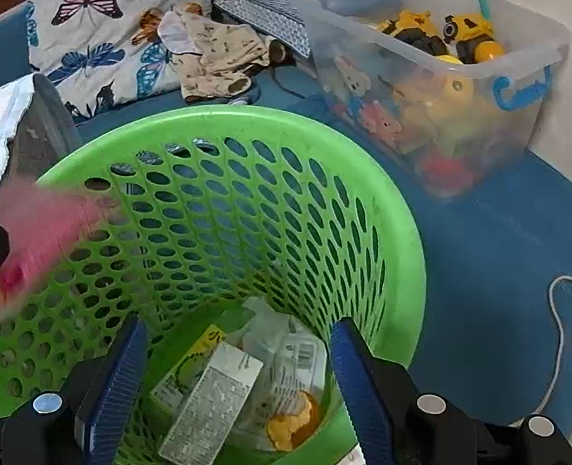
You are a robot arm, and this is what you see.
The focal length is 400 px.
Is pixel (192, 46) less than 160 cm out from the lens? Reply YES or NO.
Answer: YES
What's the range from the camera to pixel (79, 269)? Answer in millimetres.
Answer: approximately 291 mm
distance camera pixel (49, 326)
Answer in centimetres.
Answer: approximately 25.2 cm
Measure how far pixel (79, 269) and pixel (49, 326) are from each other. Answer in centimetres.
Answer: approximately 5.7 cm
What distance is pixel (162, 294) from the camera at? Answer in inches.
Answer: approximately 15.1 in
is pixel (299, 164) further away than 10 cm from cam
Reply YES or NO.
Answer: YES
